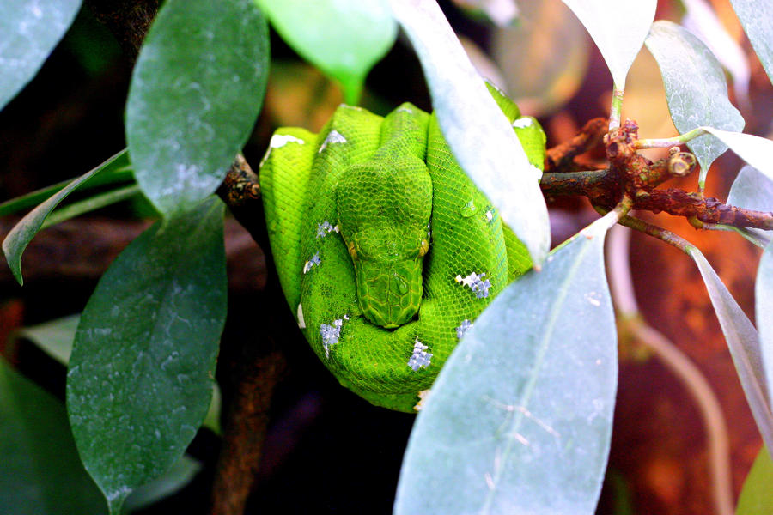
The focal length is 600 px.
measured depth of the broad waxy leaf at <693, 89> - 0.294 m
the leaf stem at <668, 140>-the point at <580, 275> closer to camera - the point at <580, 275>
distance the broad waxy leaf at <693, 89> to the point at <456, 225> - 0.133 m
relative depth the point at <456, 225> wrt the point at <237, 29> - 0.120 m
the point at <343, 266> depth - 0.348 m
